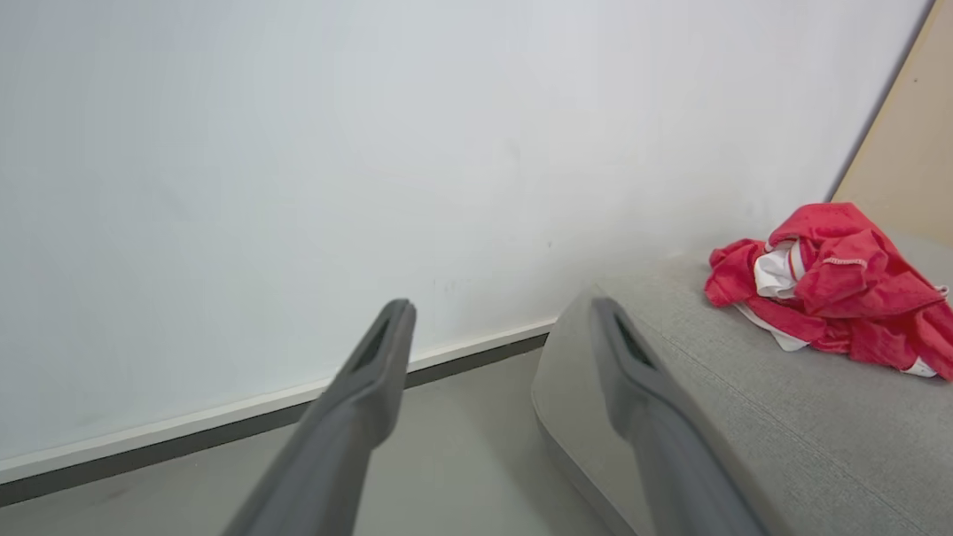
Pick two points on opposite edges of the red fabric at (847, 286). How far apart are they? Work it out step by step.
Real size ≈ 13.9 cm
Endpoints: (821, 350), (874, 225)
Size in pixels = √((874 − 821)² + (350 − 225)²) = 136 px
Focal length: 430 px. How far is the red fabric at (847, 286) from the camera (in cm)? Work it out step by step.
Distance = focal length × real size ÷ size in pixels = 430 × 13.9 ÷ 136 = 43.9 cm
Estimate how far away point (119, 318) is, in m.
0.465
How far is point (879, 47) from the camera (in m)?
1.099
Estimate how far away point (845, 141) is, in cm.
130.6
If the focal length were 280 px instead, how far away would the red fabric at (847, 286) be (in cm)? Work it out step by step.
Distance = focal length × real size ÷ size in pixels = 280 × 13.9 ÷ 136 = 28.6 cm
